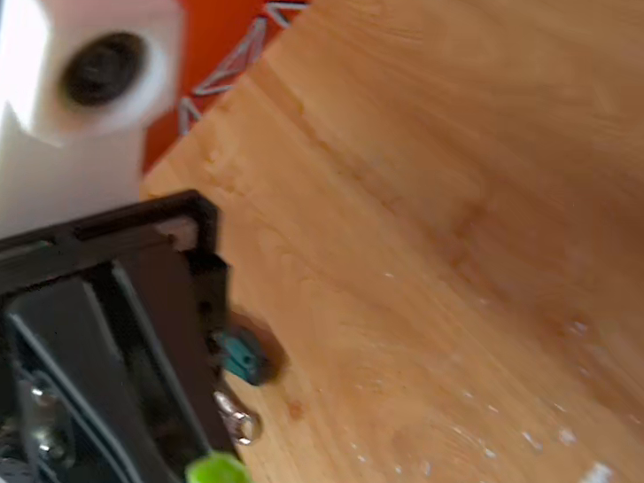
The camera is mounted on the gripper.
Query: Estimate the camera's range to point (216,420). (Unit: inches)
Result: 5.3in
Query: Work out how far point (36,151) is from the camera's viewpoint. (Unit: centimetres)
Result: 13.8cm
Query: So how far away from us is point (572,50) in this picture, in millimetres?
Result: 462mm
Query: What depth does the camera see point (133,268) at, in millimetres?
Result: 152mm
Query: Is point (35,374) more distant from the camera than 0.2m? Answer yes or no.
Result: no
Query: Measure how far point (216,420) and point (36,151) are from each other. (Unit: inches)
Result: 3.0in
